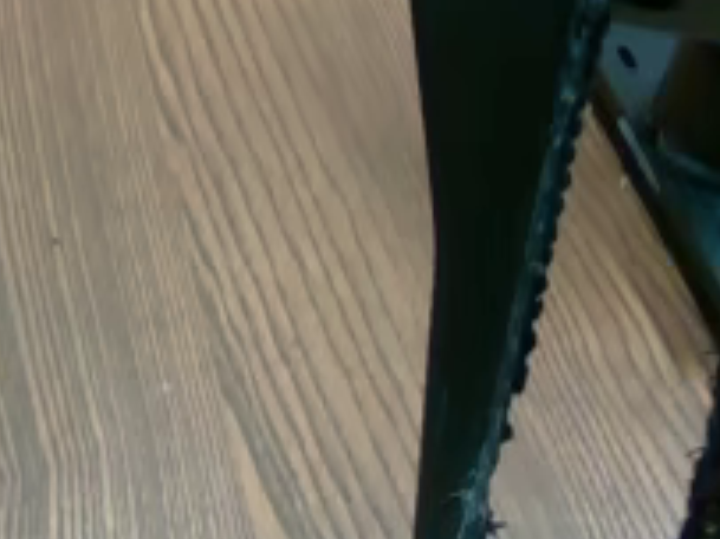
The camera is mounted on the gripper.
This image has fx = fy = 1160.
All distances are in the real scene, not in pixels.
How far is pixel (345, 12) located from pixel (150, 491)? No need to be exact.
About 290 mm
Which is more close to camera, pixel (345, 12) or pixel (140, 317)?
Pixel (140, 317)
How far does pixel (391, 459) lie from the point of view of this shot? No need to be exact.
About 441 mm
Checking: how far is pixel (391, 459) from pixel (161, 104)? No need to be exact.
About 215 mm
Depth to pixel (345, 324), please. No need to be exact.
About 479 mm
